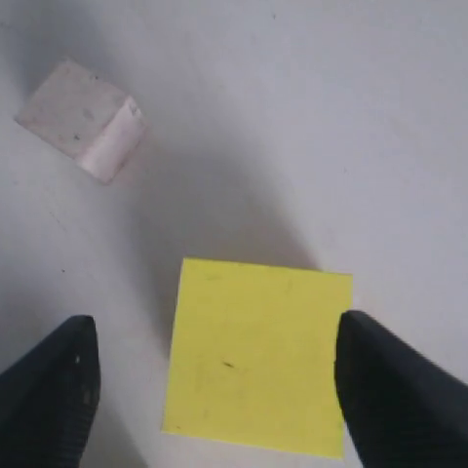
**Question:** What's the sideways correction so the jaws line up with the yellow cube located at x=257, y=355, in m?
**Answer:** Taken left-right from the claw, the yellow cube located at x=257, y=355 is located 0.015 meters right.

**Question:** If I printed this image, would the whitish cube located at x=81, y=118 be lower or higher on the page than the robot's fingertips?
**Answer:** In the image, the whitish cube located at x=81, y=118 appears higher than the robot's fingertips.

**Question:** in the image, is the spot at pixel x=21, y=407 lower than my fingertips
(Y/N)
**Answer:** Y.

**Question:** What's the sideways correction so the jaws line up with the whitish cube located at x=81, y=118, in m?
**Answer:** Taken left-right from the claw, the whitish cube located at x=81, y=118 is located 0.060 meters left.

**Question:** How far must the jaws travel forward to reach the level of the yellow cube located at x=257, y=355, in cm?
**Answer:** The approach depth from the fingertips to the yellow cube located at x=257, y=355 is about 3.8 centimeters.

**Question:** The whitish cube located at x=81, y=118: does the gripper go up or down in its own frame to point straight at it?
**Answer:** In the end effector's frame, the vertical direction toward the whitish cube located at x=81, y=118 is up.

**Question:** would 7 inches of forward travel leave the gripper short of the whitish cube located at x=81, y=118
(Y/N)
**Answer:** N

